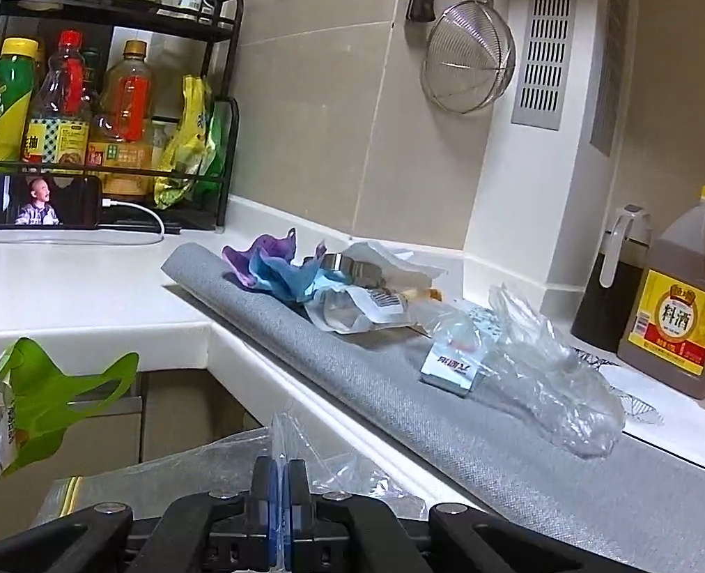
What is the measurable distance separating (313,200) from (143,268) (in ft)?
0.834

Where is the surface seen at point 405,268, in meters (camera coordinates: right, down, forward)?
(0.045, -0.016, 0.439)

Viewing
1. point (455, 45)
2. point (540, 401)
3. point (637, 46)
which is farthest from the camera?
point (637, 46)

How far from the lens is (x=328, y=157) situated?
0.671m

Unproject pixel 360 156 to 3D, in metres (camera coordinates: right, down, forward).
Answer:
(0.012, -0.158, 0.625)

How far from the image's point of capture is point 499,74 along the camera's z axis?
63.6 cm

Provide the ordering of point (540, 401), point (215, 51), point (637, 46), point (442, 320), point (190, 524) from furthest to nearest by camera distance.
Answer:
point (215, 51), point (637, 46), point (442, 320), point (540, 401), point (190, 524)

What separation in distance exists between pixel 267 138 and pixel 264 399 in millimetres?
536

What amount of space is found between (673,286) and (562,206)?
0.601 feet

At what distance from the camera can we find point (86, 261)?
51.3cm

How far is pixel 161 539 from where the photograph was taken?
7.1cm

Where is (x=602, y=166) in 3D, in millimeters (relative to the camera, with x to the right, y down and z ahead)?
(374, -184, 700)

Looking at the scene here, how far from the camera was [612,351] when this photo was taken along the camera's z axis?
655mm

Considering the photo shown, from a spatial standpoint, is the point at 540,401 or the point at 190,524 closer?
the point at 190,524

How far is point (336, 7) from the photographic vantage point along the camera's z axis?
0.654 m

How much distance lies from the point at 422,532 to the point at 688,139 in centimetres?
78.9

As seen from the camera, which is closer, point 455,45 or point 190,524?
point 190,524

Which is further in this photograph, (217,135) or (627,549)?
(217,135)

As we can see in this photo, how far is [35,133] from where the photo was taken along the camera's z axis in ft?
2.027

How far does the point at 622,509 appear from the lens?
9.26 inches

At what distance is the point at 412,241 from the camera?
70.6 cm

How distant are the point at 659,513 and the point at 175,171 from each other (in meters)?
0.754

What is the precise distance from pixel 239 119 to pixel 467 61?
398mm
